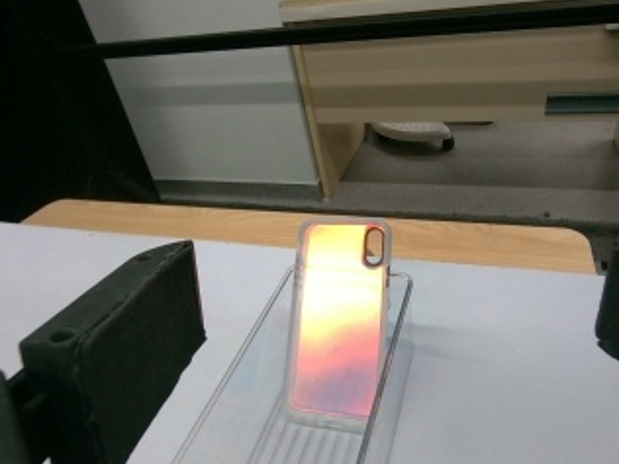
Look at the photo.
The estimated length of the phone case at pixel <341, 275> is 6.0 inches.
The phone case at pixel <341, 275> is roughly 2.8 inches across.
